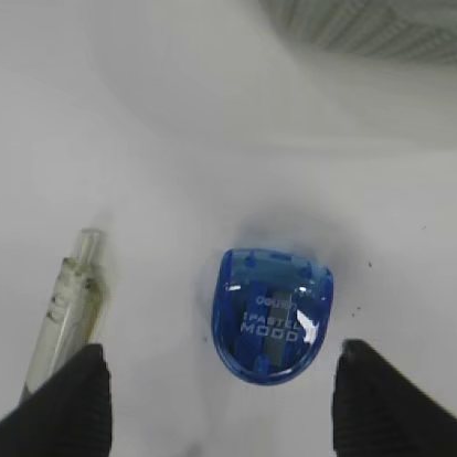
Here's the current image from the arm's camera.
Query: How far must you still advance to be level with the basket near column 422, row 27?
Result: About 15 mm along the axis.
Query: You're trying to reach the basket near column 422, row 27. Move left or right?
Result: Confirmed: right.
